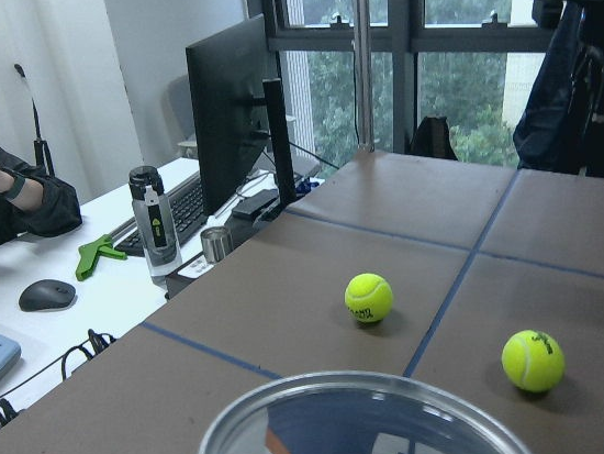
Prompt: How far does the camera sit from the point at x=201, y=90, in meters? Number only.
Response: 0.922

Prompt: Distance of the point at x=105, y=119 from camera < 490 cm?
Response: yes

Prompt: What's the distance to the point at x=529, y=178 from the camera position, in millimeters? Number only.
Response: 1115

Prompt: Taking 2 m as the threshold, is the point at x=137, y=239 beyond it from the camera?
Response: no

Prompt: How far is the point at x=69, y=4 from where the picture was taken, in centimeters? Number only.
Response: 212.4

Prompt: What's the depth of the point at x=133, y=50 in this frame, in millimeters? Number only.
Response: 2203

